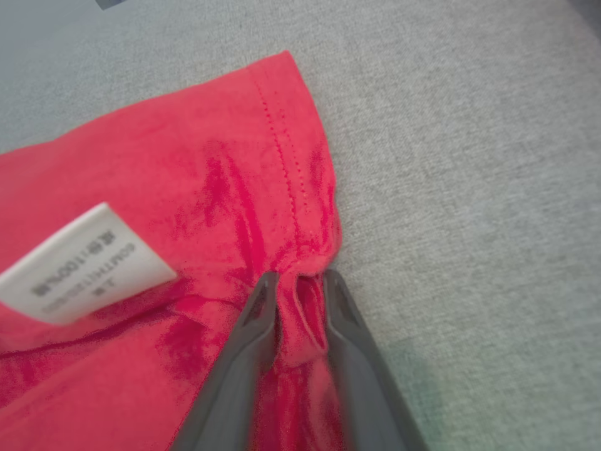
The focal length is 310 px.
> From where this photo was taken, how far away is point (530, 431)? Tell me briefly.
Point (530, 431) has a depth from the camera of 2.8 inches.
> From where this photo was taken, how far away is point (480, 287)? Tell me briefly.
Point (480, 287) has a depth from the camera of 3.4 inches.
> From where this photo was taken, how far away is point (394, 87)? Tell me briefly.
Point (394, 87) has a depth from the camera of 4.8 inches.
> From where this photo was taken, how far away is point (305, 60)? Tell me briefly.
Point (305, 60) has a depth from the camera of 5.4 inches.
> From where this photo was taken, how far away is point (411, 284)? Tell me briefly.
Point (411, 284) has a depth from the camera of 3.5 inches.
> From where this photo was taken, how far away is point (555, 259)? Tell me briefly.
Point (555, 259) has a depth from the camera of 3.4 inches.
